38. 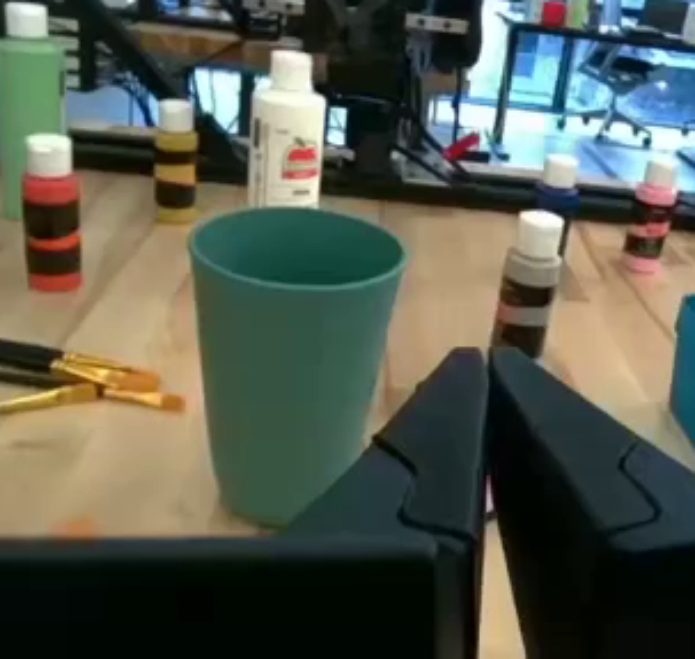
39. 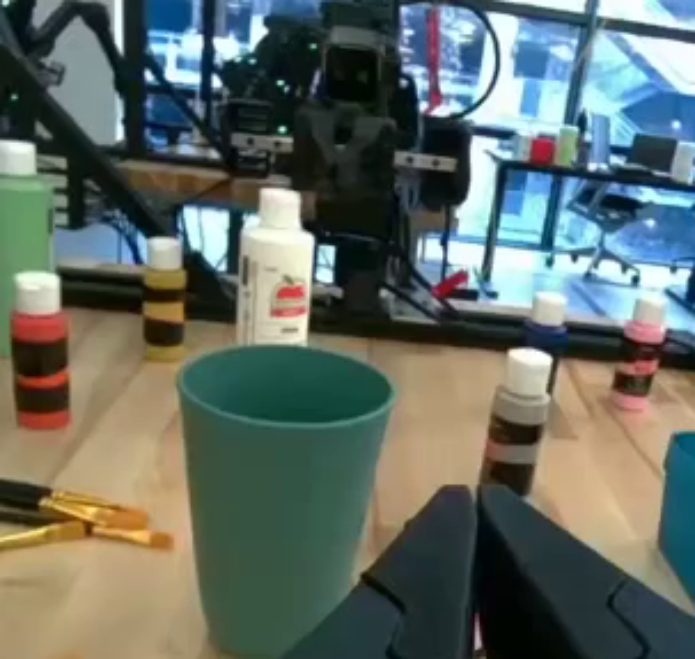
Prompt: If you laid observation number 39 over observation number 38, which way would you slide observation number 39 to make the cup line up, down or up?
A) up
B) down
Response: A

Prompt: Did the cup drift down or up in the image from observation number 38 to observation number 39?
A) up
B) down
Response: B

